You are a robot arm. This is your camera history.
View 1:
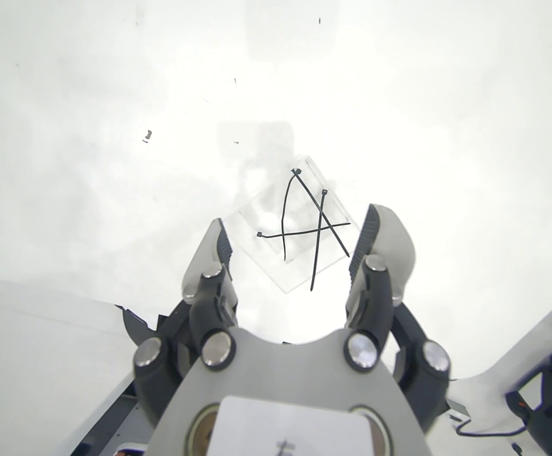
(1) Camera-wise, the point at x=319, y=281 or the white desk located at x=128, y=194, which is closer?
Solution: The white desk located at x=128, y=194
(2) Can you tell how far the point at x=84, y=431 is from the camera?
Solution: Around 0.302 m
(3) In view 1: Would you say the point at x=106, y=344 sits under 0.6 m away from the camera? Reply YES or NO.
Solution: NO
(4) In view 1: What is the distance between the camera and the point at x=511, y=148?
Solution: Around 0.180 m
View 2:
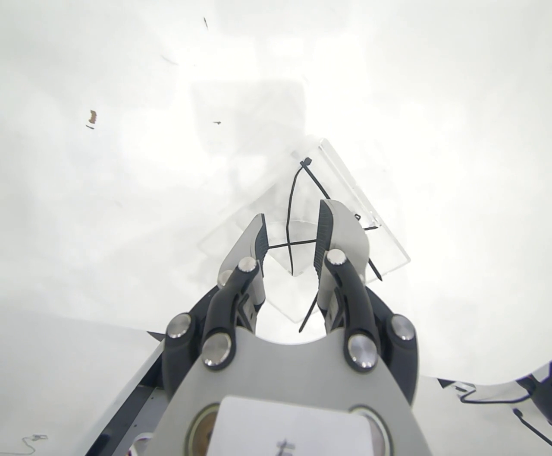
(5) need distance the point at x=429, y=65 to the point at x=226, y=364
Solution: Around 0.169 m
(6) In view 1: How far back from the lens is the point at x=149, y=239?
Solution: Around 0.206 m
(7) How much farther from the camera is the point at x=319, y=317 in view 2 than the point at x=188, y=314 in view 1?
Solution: 0.136 m
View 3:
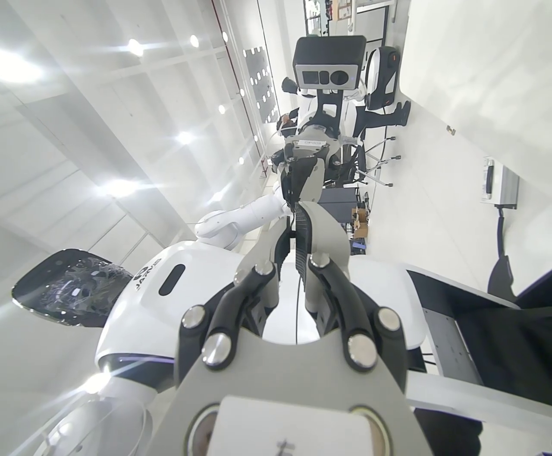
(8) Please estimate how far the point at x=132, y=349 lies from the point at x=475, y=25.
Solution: Around 0.707 m
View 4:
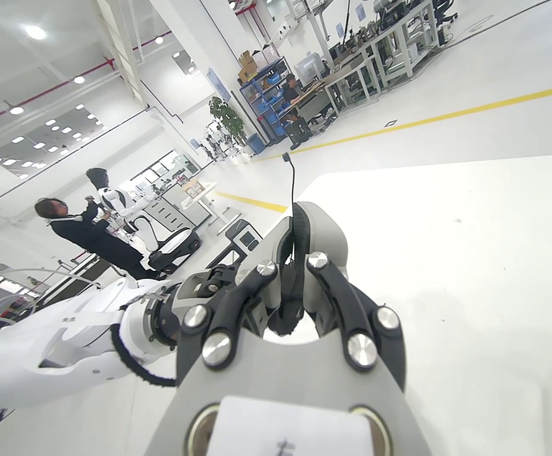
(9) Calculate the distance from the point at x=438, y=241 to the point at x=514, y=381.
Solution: Around 0.191 m
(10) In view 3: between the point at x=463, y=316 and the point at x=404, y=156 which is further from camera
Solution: The point at x=404, y=156
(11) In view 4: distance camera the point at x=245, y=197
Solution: Around 3.378 m
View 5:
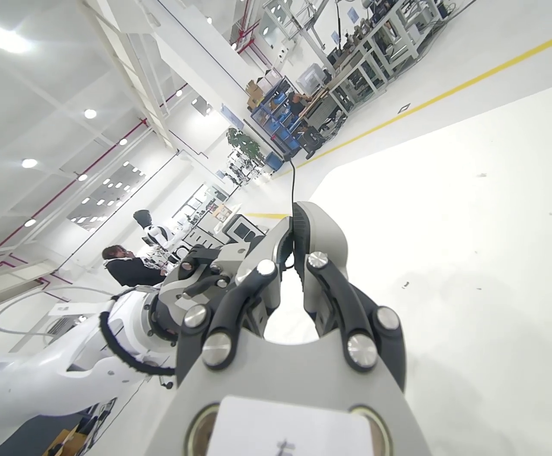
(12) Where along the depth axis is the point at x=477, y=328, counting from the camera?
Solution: Around 0.192 m
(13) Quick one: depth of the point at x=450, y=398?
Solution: Around 0.176 m
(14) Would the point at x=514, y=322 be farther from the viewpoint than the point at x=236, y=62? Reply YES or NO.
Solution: NO
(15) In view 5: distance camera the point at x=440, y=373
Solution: Around 0.191 m
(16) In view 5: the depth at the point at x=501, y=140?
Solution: Around 0.307 m
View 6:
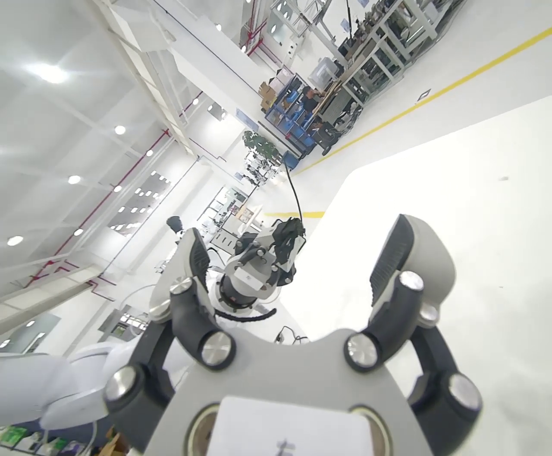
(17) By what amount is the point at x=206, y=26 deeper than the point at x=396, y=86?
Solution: Around 1.130 m
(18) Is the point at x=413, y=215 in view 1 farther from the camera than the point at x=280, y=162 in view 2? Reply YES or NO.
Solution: YES
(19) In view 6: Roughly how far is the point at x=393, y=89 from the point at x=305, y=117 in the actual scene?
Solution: Around 1.955 m
